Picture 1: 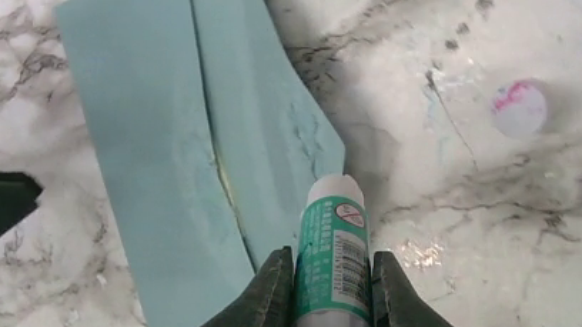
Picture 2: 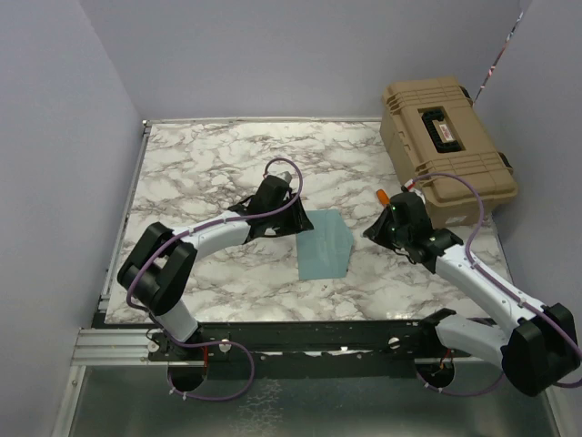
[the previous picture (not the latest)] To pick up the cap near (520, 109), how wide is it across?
0.8 inches
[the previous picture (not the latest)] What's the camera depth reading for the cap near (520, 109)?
7.6 inches
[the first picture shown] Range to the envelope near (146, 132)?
11.5 inches
